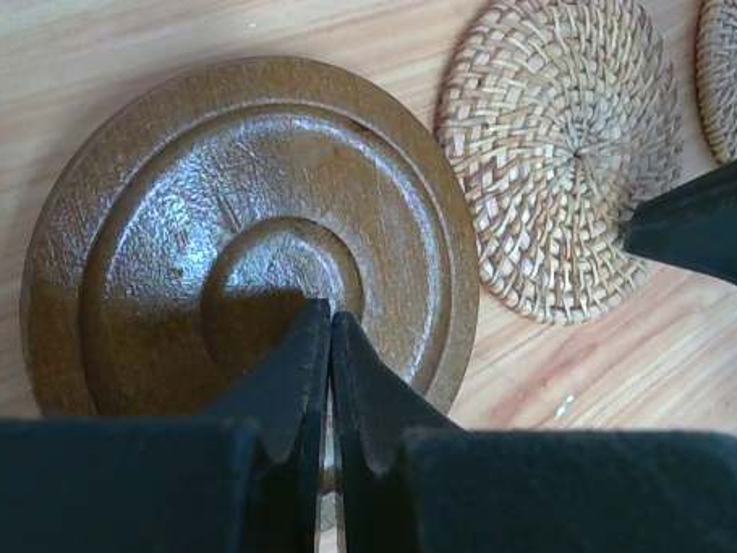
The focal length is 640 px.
- What's the distance to the spot at pixel (430, 274) from the camera position? Roughly is fine.
- 16 cm
- What's the distance to the spot at pixel (287, 169) from the camera position? Roughly is fine.
- 14 cm
- What's the distance to the spot at pixel (642, 305) from the camera position? Roughly is fine.
- 23 cm
- What's the distance to the spot at pixel (49, 179) from the camera position? Roughly is fine.
- 12 cm
- What's the distance to the spot at pixel (99, 15) from the camera position? Roughly is fine.
- 12 cm
